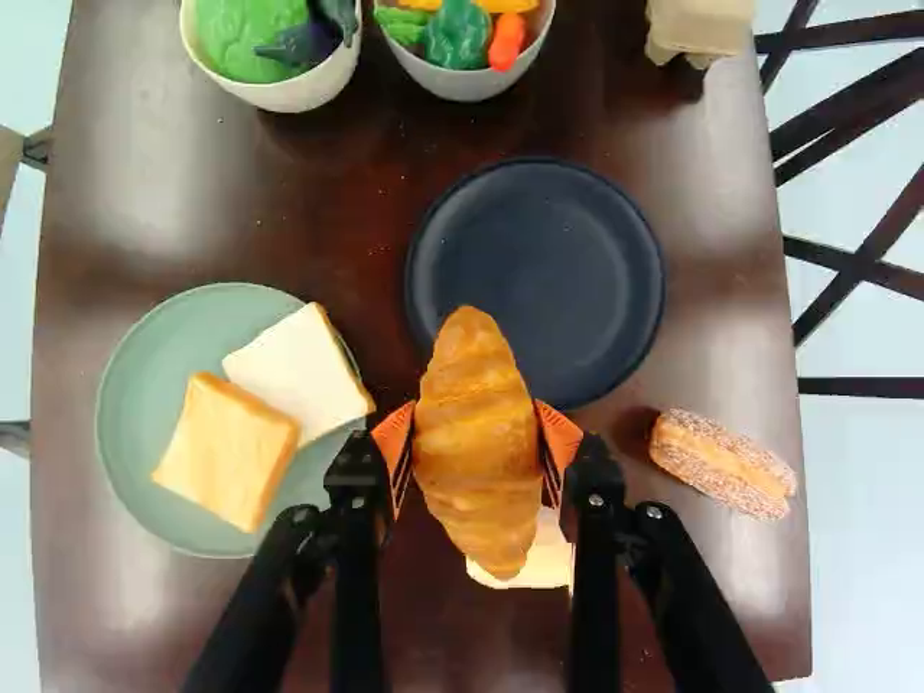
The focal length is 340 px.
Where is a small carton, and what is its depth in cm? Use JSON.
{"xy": [698, 26], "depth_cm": 32.1}
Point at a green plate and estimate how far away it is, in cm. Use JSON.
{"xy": [127, 419], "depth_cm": 32.9}
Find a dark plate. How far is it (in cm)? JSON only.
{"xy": [556, 275], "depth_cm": 35.2}
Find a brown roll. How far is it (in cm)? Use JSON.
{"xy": [722, 462], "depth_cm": 29.3}
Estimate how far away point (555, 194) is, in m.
0.353
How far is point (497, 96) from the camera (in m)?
0.367
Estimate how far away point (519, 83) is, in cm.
36.9
